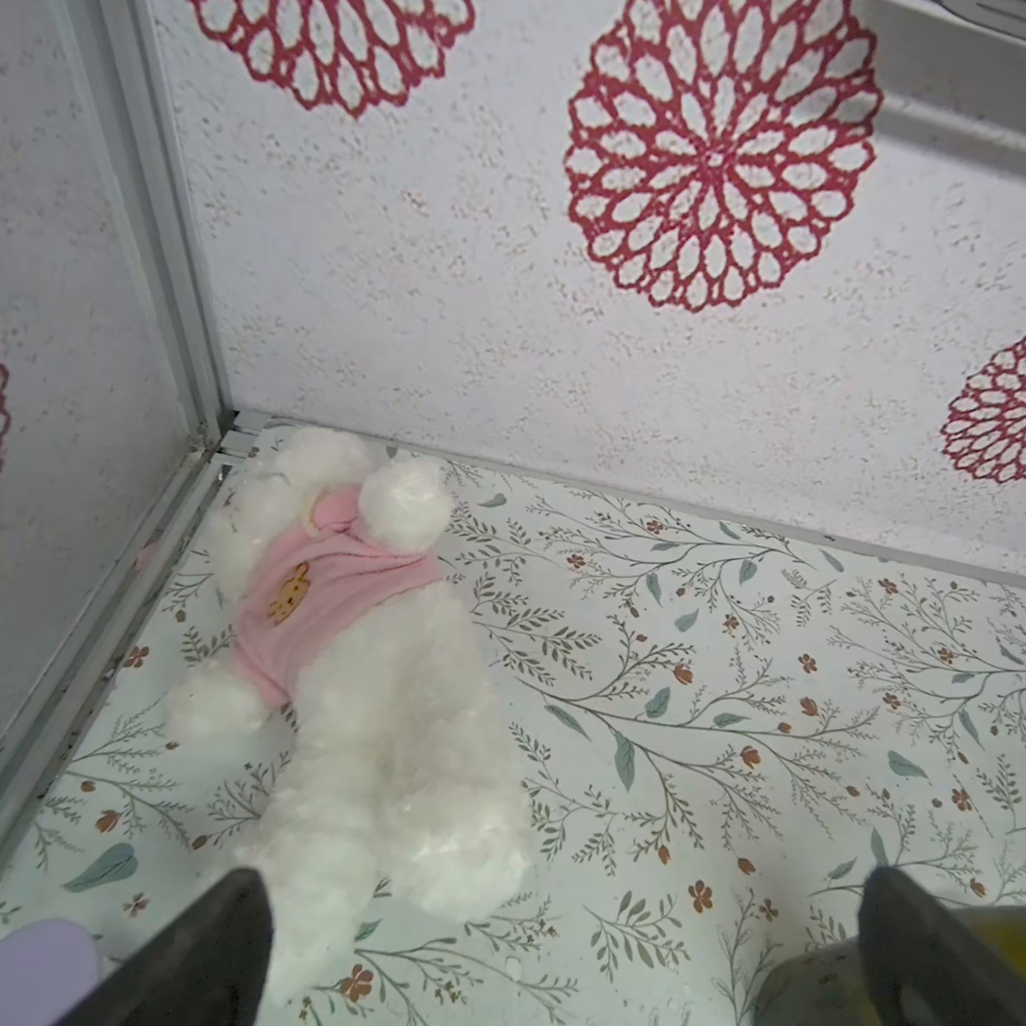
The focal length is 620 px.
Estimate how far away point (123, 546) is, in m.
0.497
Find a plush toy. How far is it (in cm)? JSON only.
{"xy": [398, 797], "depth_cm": 27.8}
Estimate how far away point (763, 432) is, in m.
0.580
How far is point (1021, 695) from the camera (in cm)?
53.6
